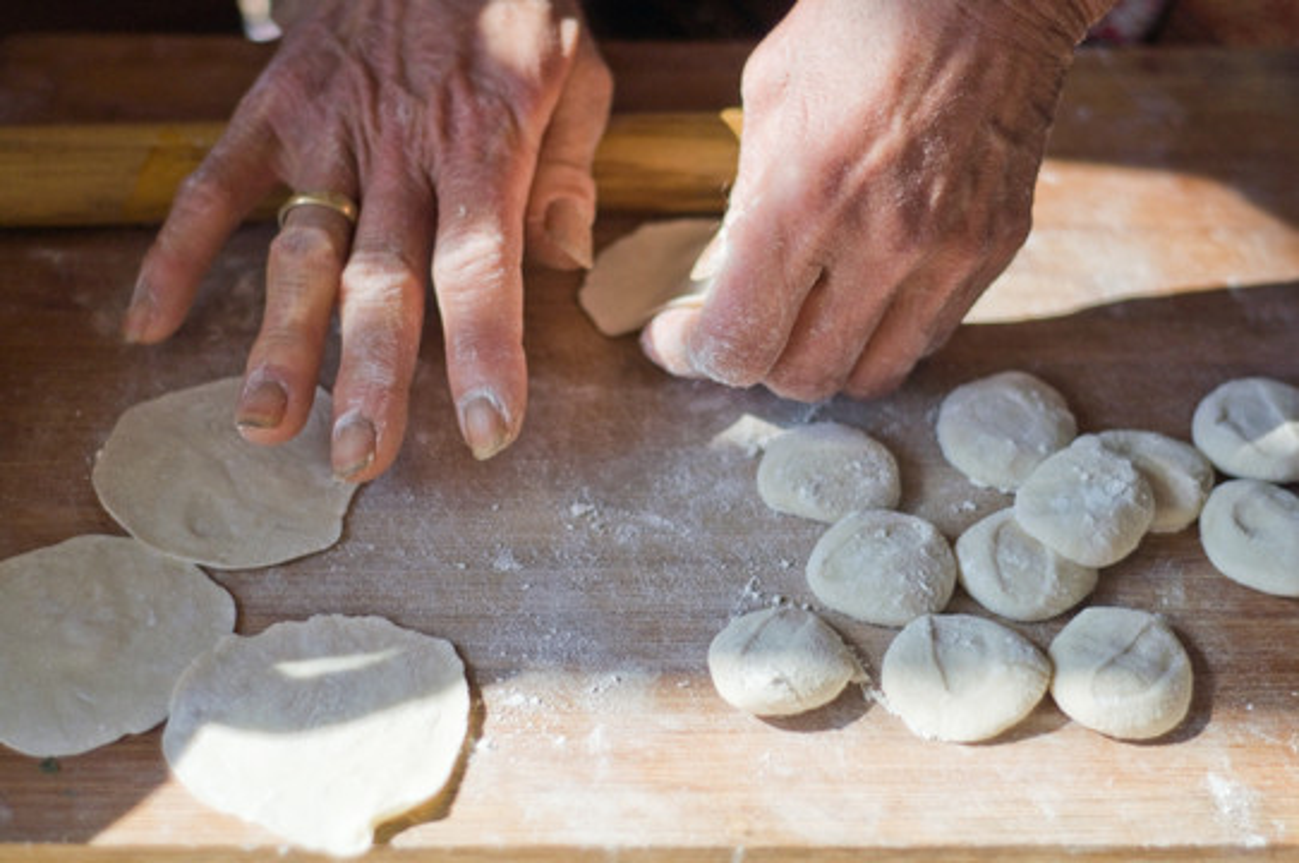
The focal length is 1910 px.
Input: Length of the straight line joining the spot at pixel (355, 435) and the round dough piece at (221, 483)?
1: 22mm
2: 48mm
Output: 2
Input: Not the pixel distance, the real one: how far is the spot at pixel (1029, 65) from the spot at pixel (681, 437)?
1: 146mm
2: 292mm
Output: 1
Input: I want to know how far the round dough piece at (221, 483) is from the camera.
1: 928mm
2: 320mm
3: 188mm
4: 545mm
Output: 4
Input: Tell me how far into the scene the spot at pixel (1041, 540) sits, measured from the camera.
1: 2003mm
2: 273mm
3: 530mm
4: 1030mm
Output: 3
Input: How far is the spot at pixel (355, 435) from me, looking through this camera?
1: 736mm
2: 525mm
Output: 2
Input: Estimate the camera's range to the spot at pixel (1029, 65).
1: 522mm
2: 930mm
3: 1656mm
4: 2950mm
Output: 1
